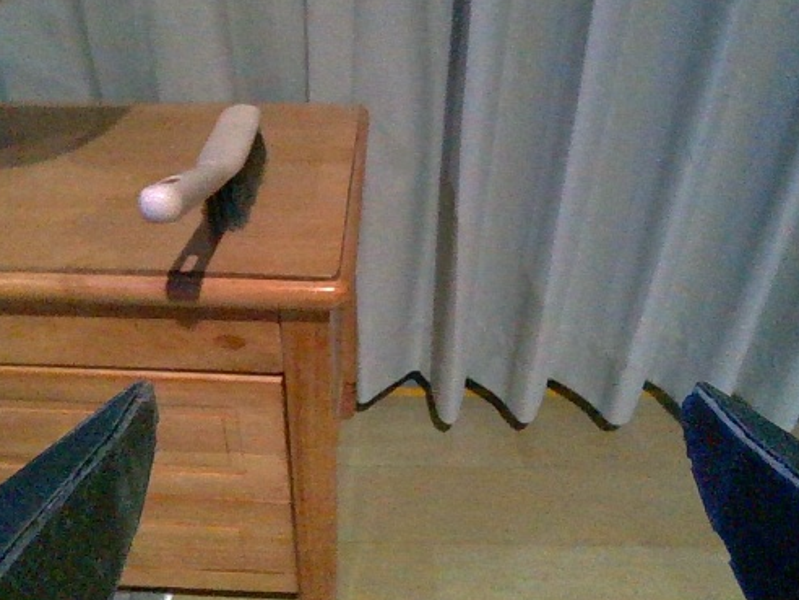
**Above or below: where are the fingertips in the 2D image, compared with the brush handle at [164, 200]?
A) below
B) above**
A

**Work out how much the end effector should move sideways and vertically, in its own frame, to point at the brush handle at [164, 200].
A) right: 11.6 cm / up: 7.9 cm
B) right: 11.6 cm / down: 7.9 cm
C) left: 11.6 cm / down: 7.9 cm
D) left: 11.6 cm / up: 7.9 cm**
C

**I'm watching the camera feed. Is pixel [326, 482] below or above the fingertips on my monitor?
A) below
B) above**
A

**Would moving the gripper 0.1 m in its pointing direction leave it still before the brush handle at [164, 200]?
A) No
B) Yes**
B

